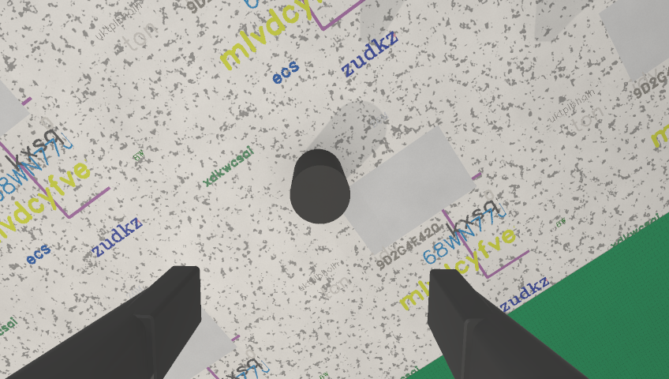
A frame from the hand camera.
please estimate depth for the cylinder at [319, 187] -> 22.8 cm.
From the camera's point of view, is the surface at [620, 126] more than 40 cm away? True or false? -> False.
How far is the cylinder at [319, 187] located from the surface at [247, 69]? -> 9.6 cm.
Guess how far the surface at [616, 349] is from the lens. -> 127.5 cm.
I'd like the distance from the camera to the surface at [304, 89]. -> 27.2 cm.
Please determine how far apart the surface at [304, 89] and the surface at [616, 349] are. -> 142.8 cm.
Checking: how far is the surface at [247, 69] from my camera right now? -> 26.8 cm.
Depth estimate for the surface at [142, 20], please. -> 25.8 cm.
